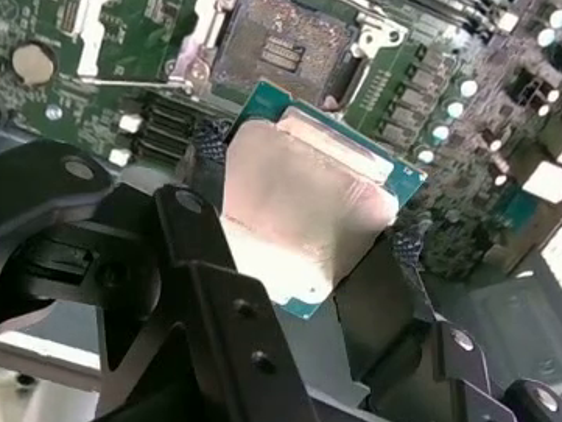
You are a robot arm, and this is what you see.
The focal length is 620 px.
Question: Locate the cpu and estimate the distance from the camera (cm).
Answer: (305, 203), 14.7 cm

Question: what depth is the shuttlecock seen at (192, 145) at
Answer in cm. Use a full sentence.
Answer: There isn't a shuttlecock in this view.

